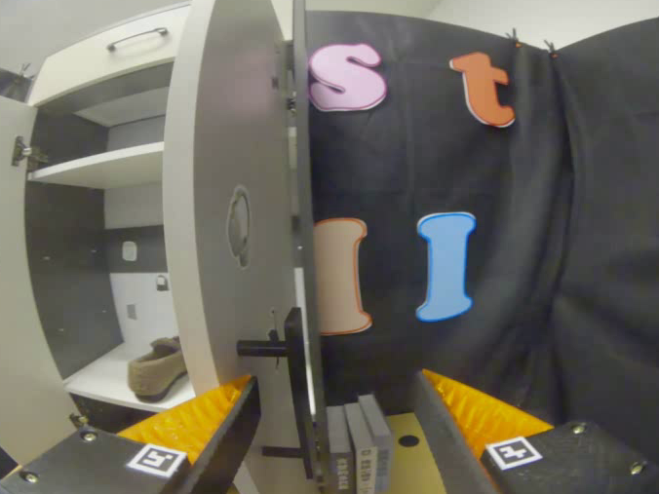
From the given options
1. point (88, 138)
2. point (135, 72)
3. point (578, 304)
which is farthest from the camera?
point (578, 304)

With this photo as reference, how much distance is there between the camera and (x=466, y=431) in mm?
84

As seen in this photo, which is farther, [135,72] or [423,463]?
[423,463]

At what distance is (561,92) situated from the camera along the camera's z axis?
2.193 ft

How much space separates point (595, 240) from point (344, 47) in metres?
0.854

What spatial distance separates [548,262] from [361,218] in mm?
528

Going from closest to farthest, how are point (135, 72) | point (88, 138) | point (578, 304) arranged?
point (135, 72), point (88, 138), point (578, 304)

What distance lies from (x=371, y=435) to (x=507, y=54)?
3.906 feet

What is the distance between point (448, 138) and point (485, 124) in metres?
0.131

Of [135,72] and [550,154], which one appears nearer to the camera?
[135,72]

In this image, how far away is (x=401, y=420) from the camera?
2.390ft

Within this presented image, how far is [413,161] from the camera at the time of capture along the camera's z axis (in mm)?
664

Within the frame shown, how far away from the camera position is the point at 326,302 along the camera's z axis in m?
0.691

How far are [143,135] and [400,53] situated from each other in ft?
2.247

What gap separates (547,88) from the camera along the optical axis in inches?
26.40

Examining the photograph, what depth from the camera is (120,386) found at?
429 millimetres

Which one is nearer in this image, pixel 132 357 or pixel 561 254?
pixel 132 357

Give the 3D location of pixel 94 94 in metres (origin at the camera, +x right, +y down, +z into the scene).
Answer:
(-0.407, -0.302, 0.362)

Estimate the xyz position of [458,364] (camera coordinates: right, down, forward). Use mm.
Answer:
(346, 357, 731)

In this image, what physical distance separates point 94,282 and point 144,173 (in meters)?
0.313

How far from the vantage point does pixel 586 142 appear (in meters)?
0.604

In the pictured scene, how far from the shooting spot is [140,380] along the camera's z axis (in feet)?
1.279

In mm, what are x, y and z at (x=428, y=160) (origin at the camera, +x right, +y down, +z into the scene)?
(226, -226, 666)
